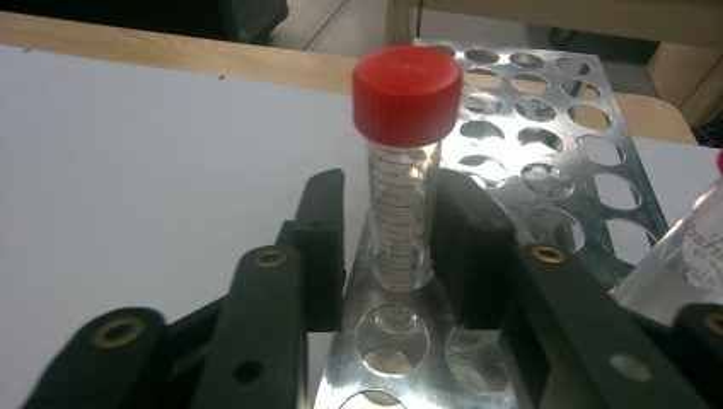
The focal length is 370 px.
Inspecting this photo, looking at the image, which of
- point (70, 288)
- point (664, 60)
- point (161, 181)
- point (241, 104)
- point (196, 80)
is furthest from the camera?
point (664, 60)

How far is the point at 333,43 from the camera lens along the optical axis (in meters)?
1.863

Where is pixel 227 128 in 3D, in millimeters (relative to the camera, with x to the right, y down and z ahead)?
(-99, -56, 274)

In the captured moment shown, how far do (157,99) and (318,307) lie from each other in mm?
291

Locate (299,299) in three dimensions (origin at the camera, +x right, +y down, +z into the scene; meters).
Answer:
(-0.010, 0.016, 0.061)

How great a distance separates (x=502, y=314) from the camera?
0.257 ft

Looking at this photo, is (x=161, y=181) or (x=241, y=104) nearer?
(x=161, y=181)

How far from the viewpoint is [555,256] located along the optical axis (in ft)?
0.233

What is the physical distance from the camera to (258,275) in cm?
6.7

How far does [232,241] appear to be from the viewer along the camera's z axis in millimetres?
207

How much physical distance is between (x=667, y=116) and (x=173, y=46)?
49.4 centimetres

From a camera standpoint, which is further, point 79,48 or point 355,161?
point 79,48

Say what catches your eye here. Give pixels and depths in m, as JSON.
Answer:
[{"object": "red-capped tube", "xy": [404, 171], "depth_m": 0.071}]

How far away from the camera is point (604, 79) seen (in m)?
0.187

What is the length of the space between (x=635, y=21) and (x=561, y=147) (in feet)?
4.697

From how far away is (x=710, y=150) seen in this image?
268 millimetres

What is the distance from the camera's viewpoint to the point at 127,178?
0.782ft

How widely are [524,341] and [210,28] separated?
155.4 centimetres
